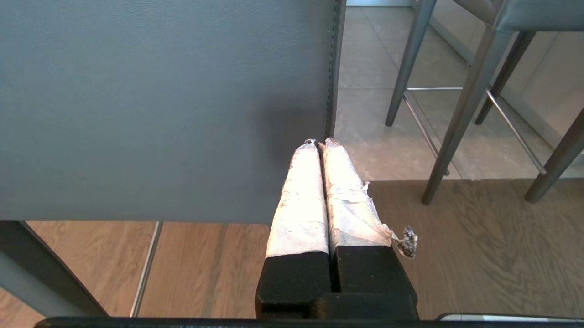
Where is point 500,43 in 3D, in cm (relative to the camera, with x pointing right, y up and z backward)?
(41.8, 25.0, -58.7)

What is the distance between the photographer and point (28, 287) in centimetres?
34.6

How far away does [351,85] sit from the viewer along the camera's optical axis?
1.428 meters

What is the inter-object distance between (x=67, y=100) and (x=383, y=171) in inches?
37.80

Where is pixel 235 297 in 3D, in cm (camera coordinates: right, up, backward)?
(-13.7, -31.5, -71.9)

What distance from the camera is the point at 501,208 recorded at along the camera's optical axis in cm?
90.6

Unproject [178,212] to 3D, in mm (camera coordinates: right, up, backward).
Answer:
(-89, -35, -231)

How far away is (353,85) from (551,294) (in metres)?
1.054

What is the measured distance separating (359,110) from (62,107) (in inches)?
47.52

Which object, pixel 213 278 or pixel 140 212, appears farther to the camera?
pixel 213 278

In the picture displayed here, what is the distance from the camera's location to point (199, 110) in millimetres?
168

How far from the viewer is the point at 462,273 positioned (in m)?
0.765

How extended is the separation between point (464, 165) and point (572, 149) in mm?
301

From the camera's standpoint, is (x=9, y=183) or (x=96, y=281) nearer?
(x=9, y=183)

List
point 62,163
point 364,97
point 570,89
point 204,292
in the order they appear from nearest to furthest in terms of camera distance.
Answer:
point 62,163 → point 204,292 → point 570,89 → point 364,97

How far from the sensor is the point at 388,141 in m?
1.131

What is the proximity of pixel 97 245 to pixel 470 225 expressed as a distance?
1.064 metres

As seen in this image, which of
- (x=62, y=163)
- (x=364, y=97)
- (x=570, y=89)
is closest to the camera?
(x=62, y=163)

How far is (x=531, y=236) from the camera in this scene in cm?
83.9

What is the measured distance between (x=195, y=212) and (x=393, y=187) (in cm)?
84.4

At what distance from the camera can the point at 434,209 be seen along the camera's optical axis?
90.6 cm

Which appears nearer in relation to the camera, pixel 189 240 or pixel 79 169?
pixel 79 169

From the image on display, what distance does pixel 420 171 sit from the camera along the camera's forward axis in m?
1.018
